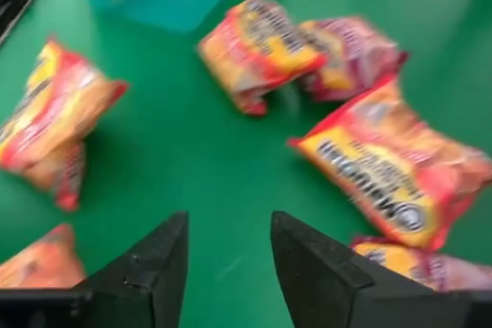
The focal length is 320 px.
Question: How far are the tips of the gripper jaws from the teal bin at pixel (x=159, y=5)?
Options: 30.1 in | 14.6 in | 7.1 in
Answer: 14.6 in

